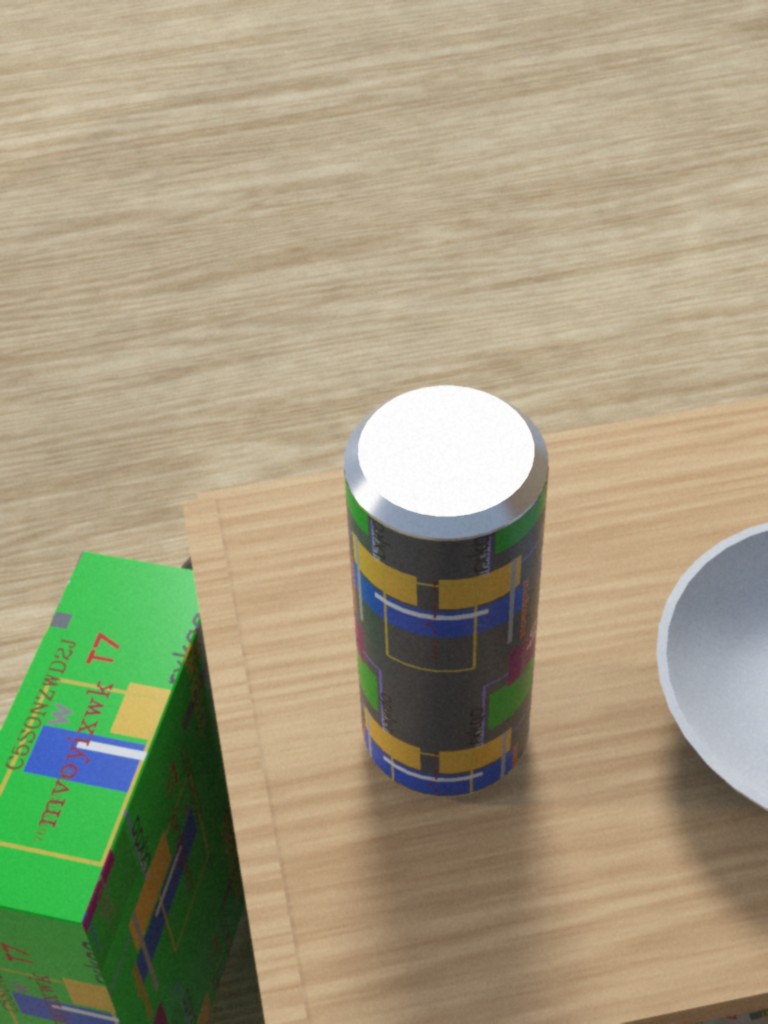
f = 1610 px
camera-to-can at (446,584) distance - 0.4 metres
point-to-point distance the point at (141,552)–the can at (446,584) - 1.4 metres
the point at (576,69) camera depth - 2.3 metres
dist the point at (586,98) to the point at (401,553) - 1.9 metres
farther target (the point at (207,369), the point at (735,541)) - the point at (207,369)
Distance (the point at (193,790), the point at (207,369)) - 1.3 metres
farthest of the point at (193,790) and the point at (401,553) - the point at (193,790)
